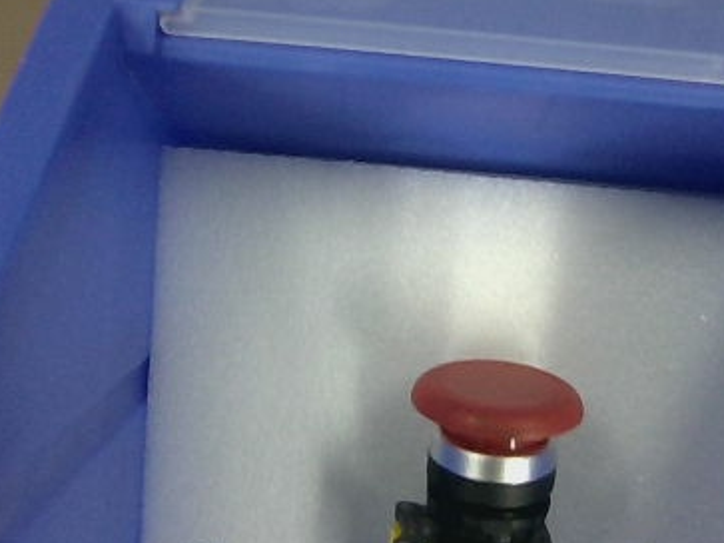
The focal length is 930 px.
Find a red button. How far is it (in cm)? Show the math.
Location: (497, 408)
Edge pixels: (415, 407), (581, 407)
Apparent span = 581 - 415 = 166 px
Actual span ≈ 3.7 cm
Distance = focal length · actual span / apparent span = 930 · 3.7 / 166 = 20.7 cm
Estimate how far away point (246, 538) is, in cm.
23.4
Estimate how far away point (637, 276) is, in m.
0.228
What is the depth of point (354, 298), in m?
0.227
